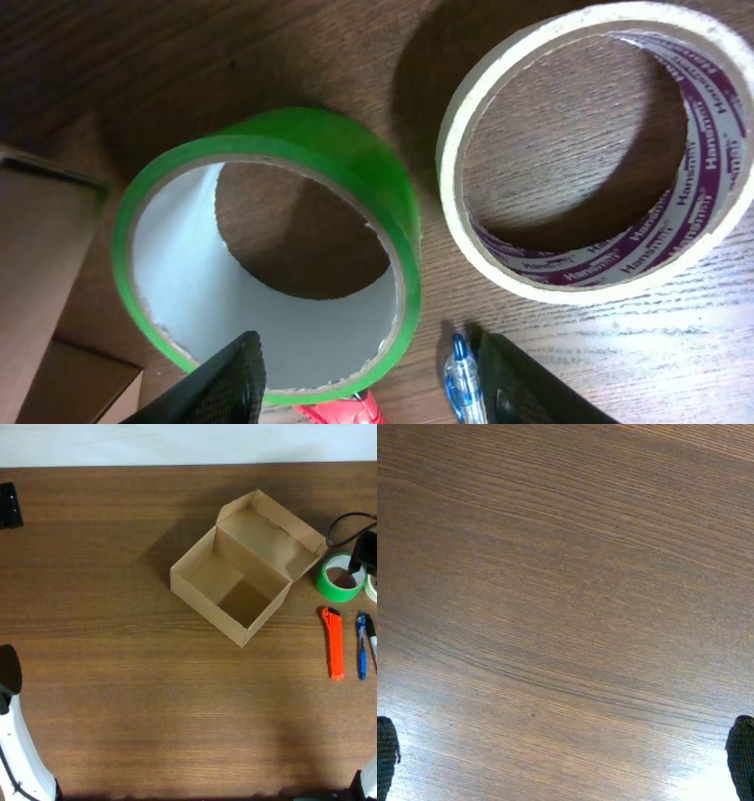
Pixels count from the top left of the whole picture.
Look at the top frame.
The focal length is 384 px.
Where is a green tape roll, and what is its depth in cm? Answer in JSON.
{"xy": [271, 246], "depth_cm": 16.0}
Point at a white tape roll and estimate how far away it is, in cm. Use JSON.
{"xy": [601, 153], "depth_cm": 13.2}
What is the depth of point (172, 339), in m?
0.12
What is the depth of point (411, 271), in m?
0.10
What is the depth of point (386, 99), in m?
0.13
